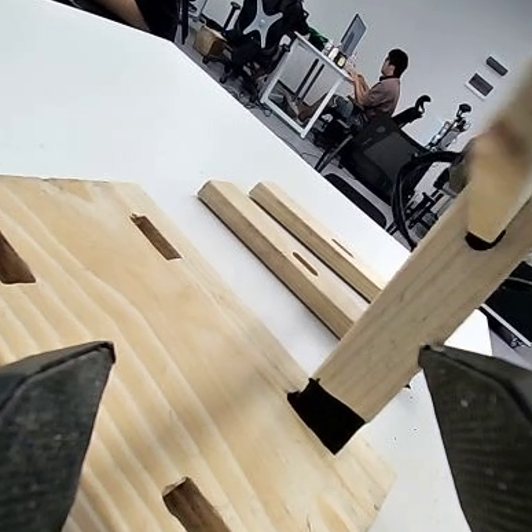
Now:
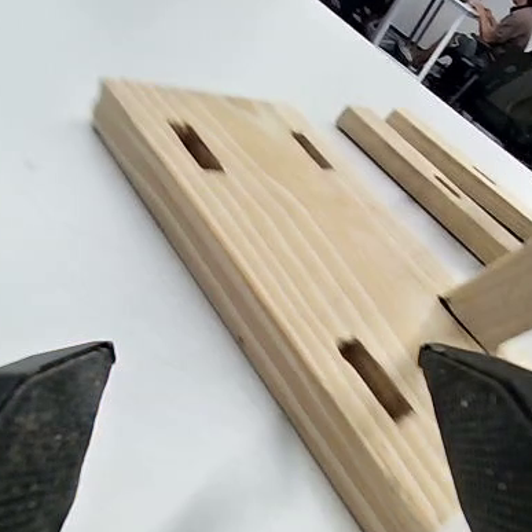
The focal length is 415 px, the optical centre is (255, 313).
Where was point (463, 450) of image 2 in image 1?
on the gripper
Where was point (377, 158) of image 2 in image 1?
[239, 234]
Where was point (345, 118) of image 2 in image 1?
[206, 191]
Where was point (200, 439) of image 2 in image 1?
out of view
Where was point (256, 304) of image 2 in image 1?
hidden
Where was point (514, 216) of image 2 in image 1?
[368, 288]
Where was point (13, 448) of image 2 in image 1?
on the gripper
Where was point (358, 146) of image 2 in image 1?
[221, 220]
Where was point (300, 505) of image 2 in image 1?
out of view
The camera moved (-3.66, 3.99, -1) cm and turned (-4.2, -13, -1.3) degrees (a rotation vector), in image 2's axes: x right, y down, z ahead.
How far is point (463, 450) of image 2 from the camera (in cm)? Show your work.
In image 1: it moves with the camera, so can't triangulate
Estimated depth ≈ 7.8 cm
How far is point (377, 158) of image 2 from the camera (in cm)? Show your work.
In image 1: (239, 234)
Lens distortion: small
With the camera's turn undone = (239, 234) rotated by (4.2, 13, 1.3) degrees = (337, 201)
Disparity in y = 201 - 158 = 43 px
Pixels from centre = 201 - 313 = -112 px
Depth = (focal length × move down - pixels from centre × move ahead) / disparity = (415 × 3.99 - (-112) × (-1)) / 43 = (1655.85 - 112) / 43 = 1543.85 / 43 = 35.9 cm
